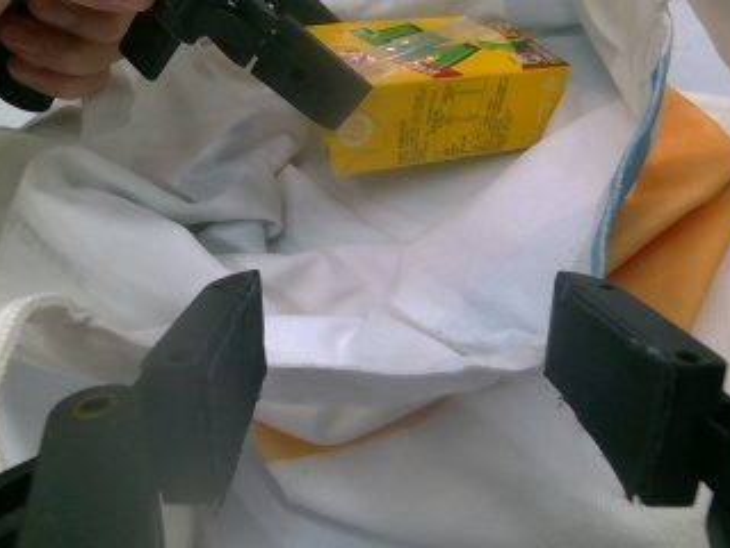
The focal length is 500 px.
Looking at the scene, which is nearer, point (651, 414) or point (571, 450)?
point (651, 414)

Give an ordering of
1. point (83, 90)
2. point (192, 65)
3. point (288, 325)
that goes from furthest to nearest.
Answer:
point (192, 65), point (83, 90), point (288, 325)

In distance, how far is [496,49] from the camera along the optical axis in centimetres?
22.0

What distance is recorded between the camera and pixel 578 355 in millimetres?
91

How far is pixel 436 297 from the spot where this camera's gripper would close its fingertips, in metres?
0.054

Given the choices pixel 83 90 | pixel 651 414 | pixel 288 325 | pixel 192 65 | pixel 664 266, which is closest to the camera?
pixel 651 414

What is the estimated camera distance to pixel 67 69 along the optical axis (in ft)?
0.613

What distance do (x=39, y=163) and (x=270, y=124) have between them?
101 mm

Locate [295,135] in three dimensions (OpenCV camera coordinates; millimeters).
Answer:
(-35, -70, 251)

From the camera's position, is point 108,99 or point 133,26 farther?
point 108,99

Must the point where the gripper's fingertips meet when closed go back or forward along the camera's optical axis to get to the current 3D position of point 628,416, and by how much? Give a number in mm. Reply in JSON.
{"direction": "back", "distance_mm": 34}

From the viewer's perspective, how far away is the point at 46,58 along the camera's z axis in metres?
0.183

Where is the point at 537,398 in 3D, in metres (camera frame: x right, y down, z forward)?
(0.054, 0.039, 0.156)

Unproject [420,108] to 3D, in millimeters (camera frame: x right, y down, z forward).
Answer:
(23, -67, 202)

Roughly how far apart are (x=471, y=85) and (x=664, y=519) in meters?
0.162

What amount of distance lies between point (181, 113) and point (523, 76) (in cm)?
16.1

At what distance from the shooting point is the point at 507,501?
14.4 centimetres

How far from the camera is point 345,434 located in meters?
0.149

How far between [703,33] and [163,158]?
322mm

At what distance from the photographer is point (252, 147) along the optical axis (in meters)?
0.239

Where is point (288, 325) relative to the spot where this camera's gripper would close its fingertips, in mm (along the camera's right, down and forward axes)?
(-29, 6, 23)

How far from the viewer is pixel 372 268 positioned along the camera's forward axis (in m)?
0.192

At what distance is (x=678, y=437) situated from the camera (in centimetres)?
7.1

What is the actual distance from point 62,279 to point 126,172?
53 mm

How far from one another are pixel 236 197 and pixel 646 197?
158mm

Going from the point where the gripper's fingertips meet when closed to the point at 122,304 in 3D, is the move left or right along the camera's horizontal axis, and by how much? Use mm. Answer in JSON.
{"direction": "left", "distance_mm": 94}
